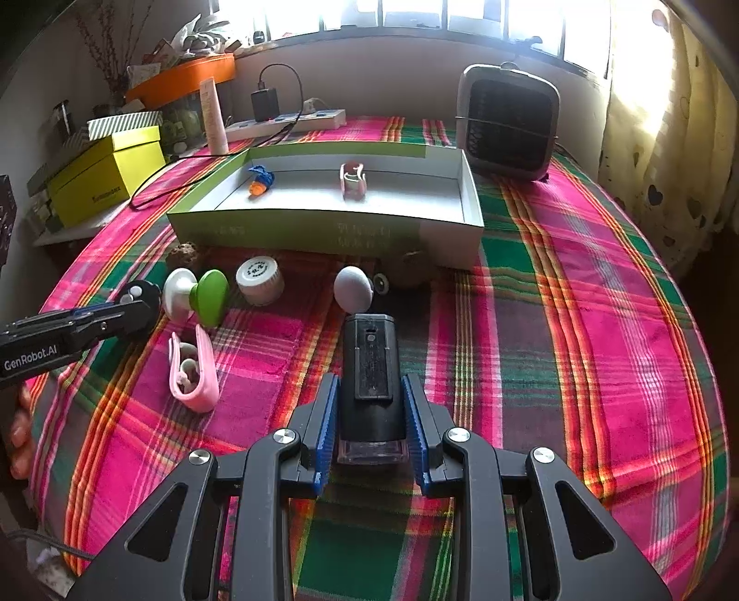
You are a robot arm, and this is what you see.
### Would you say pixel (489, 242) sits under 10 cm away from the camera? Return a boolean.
false

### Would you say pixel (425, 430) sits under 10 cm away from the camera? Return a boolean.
true

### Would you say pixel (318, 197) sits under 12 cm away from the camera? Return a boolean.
false

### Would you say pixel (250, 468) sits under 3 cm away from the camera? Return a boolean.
false

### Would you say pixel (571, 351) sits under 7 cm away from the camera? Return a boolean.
false

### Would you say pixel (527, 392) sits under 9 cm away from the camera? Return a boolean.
false

